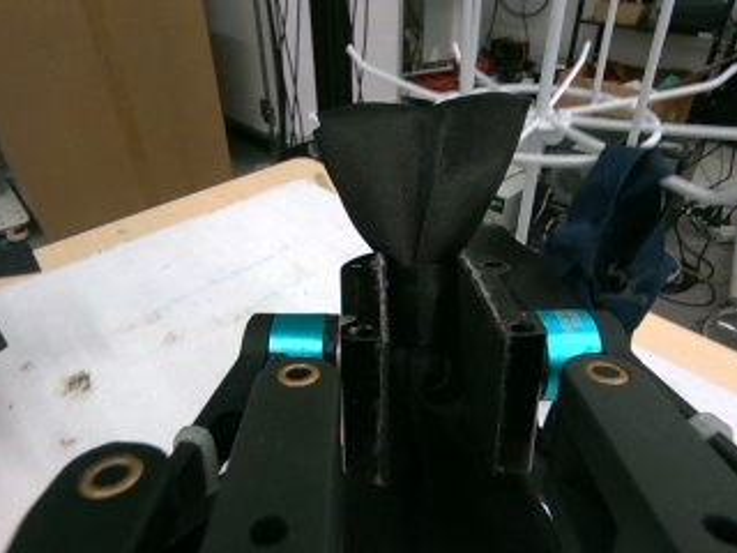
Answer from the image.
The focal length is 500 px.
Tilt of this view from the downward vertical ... 56 deg
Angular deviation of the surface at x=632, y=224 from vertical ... 12 deg
